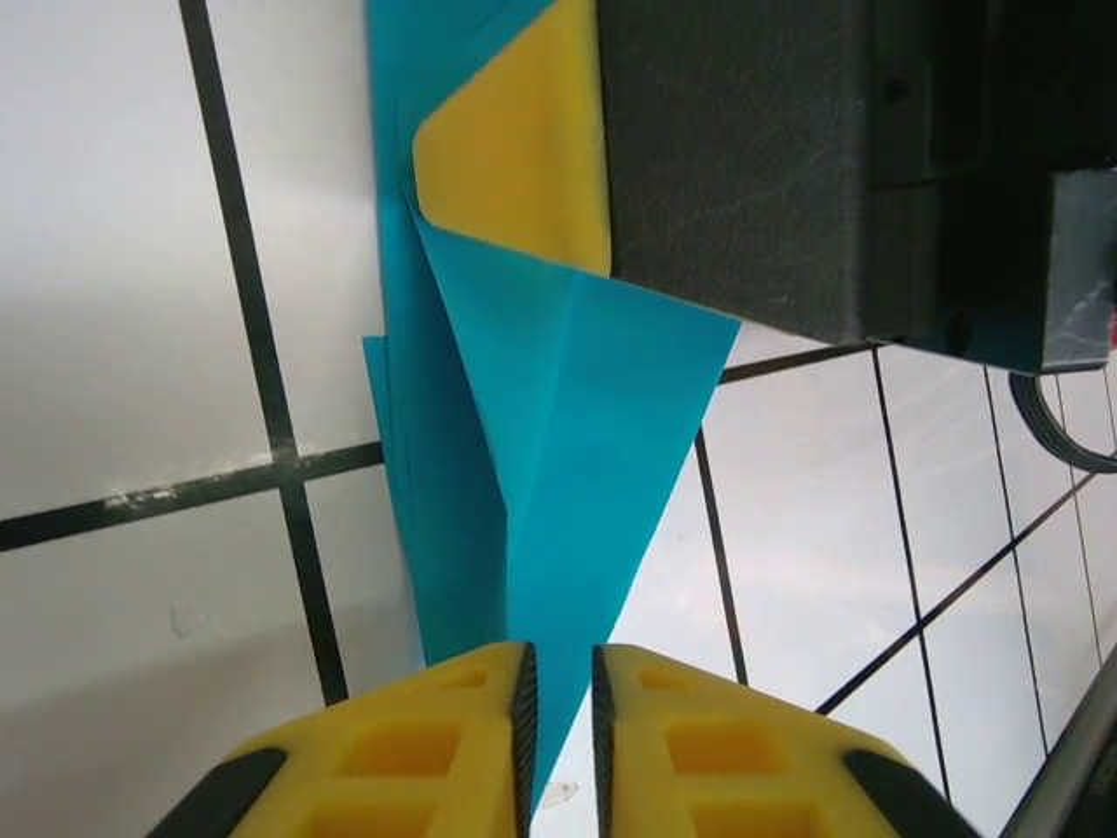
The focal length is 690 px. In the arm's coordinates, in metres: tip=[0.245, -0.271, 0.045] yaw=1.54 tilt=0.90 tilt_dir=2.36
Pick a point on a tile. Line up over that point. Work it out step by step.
Tile: at (126, 367)
Going straight down, the gripper lands at: (431, 640)
Error right in the picture ≈ -0.049 m
Error up in the picture ≈ 0.042 m
Picture right, in the arm's axes = (cos(yaw), sin(yaw)) = (cos(1.54), sin(1.54)) = (0.031, 1.000)
Picture up, in the arm's axes = (-sin(yaw), cos(yaw)) = (-1.000, 0.031)
Move = error right × picture right + error up × picture up = -0.049 × (0.031, 1.000) + 0.042 × (-1.000, 0.031) = (-0.044, -0.048) m
Target = tip + move = (0.245, -0.271) + (-0.044, -0.048) = (0.201, -0.319) m
Distance to move = √((-0.044)² + (-0.048)²) = 0.065 m
Lined up before moving (within 0.02 m)? 0.065 ≥ 0.02, so no
